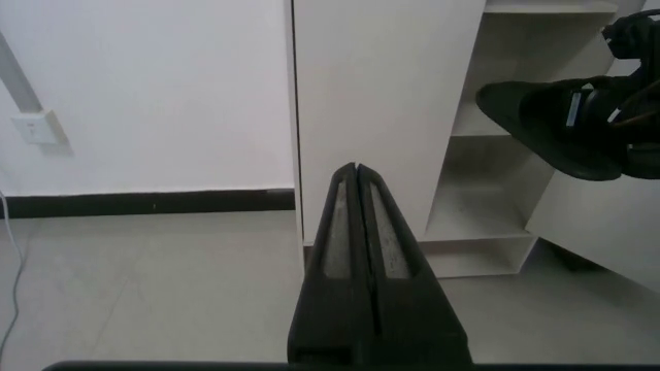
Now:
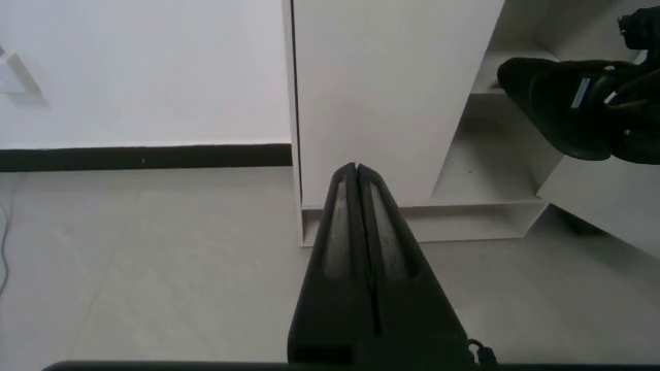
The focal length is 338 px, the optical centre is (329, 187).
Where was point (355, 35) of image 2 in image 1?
[348, 88]
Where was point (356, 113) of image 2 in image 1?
[351, 154]
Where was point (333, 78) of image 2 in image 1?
[330, 124]
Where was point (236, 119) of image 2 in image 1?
[243, 165]
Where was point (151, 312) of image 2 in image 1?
[155, 351]
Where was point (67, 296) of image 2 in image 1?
[73, 335]
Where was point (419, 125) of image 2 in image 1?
[408, 164]
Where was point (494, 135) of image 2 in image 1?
[481, 177]
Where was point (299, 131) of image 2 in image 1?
[301, 171]
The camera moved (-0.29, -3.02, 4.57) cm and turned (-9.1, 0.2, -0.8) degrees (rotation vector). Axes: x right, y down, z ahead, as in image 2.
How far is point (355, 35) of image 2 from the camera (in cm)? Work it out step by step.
Same point in image 1: (348, 88)
Lens distortion: small
Without the rotation = (348, 88) rotated by (9.1, -0.2, 0.8) degrees = (350, 27)
Shift in y = 27 - 35 = -8 px, too small to triangulate
Depth by eye: about 37.2 cm
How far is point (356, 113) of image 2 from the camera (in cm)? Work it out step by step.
Same point in image 1: (351, 154)
Lens distortion: small
Without the rotation = (351, 154) rotated by (9.1, -0.2, 0.8) degrees = (351, 99)
Shift in y = 99 - 113 = -14 px
Pixels from centre = 99 - 187 = -88 px
Depth = (focal length * move down - pixels from centre * move ahead) / shift = (338 * (-3.02) - (-88) * 4.57) / (-14) = (-1020.76 - (-402.16)) / (-14) = -618.6 / (-14) = 44.2 cm
